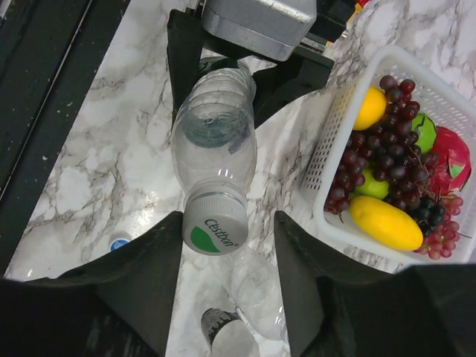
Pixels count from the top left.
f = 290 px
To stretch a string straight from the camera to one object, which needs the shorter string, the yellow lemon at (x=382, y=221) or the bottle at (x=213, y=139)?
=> The bottle
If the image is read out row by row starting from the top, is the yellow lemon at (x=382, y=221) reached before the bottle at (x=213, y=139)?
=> No
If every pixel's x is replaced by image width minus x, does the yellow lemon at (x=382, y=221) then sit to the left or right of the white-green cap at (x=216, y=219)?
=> Left
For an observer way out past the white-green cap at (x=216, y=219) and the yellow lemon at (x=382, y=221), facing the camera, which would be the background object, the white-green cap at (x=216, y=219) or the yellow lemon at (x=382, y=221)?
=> The white-green cap
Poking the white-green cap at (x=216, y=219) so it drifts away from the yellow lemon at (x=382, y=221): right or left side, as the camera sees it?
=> Right
